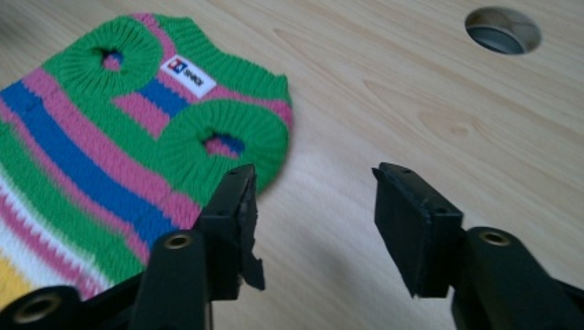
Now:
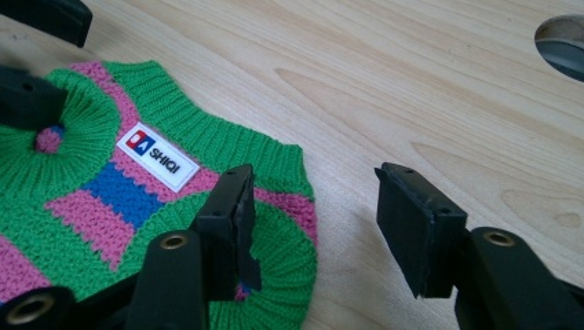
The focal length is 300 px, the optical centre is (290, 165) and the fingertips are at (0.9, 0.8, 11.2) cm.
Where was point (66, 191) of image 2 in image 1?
[125, 93]
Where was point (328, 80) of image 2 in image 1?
[310, 38]
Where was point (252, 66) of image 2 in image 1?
[257, 26]
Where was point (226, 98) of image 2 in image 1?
[236, 44]
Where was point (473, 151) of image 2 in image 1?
[405, 89]
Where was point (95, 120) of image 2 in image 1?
[145, 51]
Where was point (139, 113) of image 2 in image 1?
[177, 49]
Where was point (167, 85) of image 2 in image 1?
[197, 33]
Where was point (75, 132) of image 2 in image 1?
[131, 58]
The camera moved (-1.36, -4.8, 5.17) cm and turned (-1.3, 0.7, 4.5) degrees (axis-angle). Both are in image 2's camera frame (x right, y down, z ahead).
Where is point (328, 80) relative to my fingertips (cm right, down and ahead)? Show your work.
Match in image 1: (310, 38)
Lens distortion: small
With the camera's turn undone = (310, 38) rotated by (1.3, -0.7, -4.5) degrees = (296, 29)
Parallax in y = 29 - 80 = -51 px
Pixels from centre = 29 - 165 = -136 px
Depth = (focal length * move down - pixels from centre * move ahead) / parallax = (300 * (-4.8) - (-136) * 5.17) / (-51) = (-1440 - (-703.12)) / (-51) = -736.88 / (-51) = 14.4 cm
Right of the camera = (x - centre x) * depth / focal length = (328 - 290) * 14.4 / 300 = 1.8 cm
Down from the camera = (y - centre y) * depth / focal length = (80 - 165) * 14.4 / 300 = -4.1 cm
Offset = (right, down, depth) - fingertips = (1.8, -4.1, 14.4) - (0.9, 0.8, 11.2) = (0.9, -4.9, 3.2) cm
Would the fingertips close on that exact spot? no
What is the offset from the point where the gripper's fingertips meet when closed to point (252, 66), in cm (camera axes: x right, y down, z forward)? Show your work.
Match in image 1: (257, 26)
Lens distortion: small
With the camera's turn undone = (257, 26) rotated by (1.3, -0.7, -4.5) degrees = (242, 21)
Parallax in y = 21 - 66 = -45 px
Pixels from centre = 21 - 165 = -144 px
Depth = (focal length * move down - pixels from centre * move ahead) / parallax = (300 * (-4.8) - (-144) * 5.17) / (-45) = (-1440 - (-744.48)) / (-45) = -695.52 / (-45) = 15.5 cm
Right of the camera = (x - centre x) * depth / focal length = (252 - 290) * 15.5 / 300 = -2.0 cm
Down from the camera = (y - centre y) * depth / focal length = (66 - 165) * 15.5 / 300 = -5.1 cm
Offset = (right, down, depth) - fingertips = (-2.0, -5.1, 15.5) - (0.9, 0.8, 11.2) = (-2.9, -5.9, 4.3) cm
Would the fingertips close on that exact spot? no
